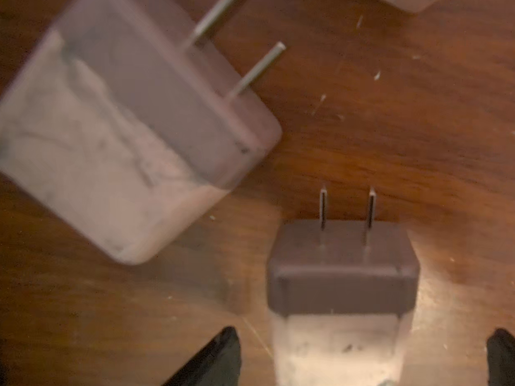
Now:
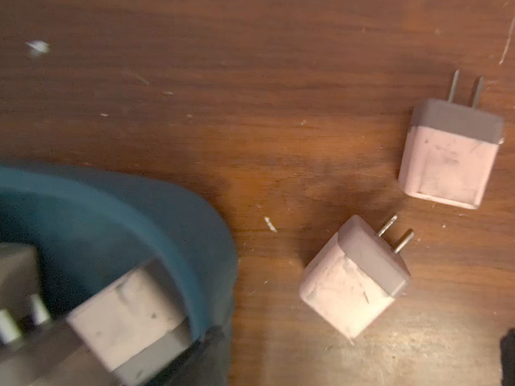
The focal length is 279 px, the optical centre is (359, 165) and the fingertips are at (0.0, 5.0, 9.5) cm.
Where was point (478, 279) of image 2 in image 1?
[434, 198]
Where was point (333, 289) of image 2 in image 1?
[53, 140]
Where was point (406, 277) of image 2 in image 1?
[246, 142]
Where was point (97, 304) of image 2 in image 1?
out of view
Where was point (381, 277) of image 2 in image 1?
[175, 128]
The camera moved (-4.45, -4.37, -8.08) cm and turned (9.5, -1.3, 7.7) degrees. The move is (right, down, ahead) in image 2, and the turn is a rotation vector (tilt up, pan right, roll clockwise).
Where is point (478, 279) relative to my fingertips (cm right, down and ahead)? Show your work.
Match in image 1: (434, 198)
Lens distortion: small, but non-square pixels can throw off triangulation
Estimated depth ≈ 16.9 cm
Right of the camera ≈ 7.2 cm
Down from the camera ≈ 6.5 cm
Offset = (right, down, depth) - fingertips = (7.2, 6.5, 16.9) - (0.0, 5.0, 9.5) = (7.2, 1.5, 7.4) cm
Is that point where the fingertips would close? no
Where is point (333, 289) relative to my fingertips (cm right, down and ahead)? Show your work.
Match in image 1: (53, 140)
Lens distortion: small
With the camera's turn undone = (53, 140) rotated by (-9.5, 1.3, -7.7) degrees = (66, 227)
Parallax in x = 66 - 333 = -267 px
Pixels from centre = 66 - 359 = -293 px
Depth = (focal length * move right - pixels from centre * move ahead) / parallax = (279 * (-4.45) - (-293) * (-8.08)) / (-267) = (-1241.55 - 2367.44) / (-267) = -3608.99 / (-267) = 13.5 cm
Right of the camera ≈ -1.3 cm
Down from the camera ≈ 5.6 cm
Offset = (right, down, depth) - fingertips = (-1.3, 5.6, 13.5) - (0.0, 5.0, 9.5) = (-1.3, 0.6, 4.0) cm
Is that point where the fingertips would close? no
